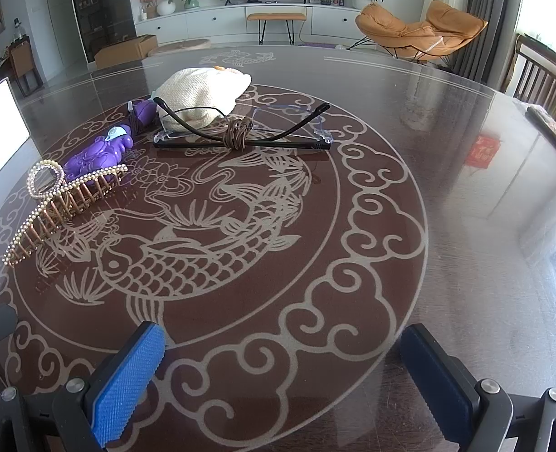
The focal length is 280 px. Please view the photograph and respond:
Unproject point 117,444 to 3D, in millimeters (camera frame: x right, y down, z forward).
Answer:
(-69, 91, 76)

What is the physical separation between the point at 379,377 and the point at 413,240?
0.08 m

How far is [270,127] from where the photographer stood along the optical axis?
0.712 feet

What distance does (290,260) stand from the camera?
0.449 ft

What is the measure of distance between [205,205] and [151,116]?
126 millimetres

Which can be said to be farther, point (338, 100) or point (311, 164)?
point (338, 100)

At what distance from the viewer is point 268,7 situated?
193.6 centimetres

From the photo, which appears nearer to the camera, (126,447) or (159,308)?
(126,447)

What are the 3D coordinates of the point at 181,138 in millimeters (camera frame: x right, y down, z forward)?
(-77, -71, 208)

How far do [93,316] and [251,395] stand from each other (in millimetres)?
89

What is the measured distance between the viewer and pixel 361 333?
0.368 ft

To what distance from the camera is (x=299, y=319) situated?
11.7 cm

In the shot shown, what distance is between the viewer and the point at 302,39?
2.15 meters

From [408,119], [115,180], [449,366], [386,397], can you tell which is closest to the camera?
[449,366]

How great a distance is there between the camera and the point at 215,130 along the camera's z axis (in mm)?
214

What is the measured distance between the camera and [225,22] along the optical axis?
2.08 m

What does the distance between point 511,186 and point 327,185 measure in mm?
176

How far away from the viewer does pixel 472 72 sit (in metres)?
1.62

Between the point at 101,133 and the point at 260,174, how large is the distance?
188 millimetres

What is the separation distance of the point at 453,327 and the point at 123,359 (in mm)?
143

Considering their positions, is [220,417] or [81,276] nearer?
[220,417]

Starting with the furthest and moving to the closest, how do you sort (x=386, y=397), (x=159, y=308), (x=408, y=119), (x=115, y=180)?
(x=408, y=119) → (x=115, y=180) → (x=159, y=308) → (x=386, y=397)

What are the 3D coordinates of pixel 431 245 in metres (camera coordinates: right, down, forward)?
(0.087, 0.010, 0.142)
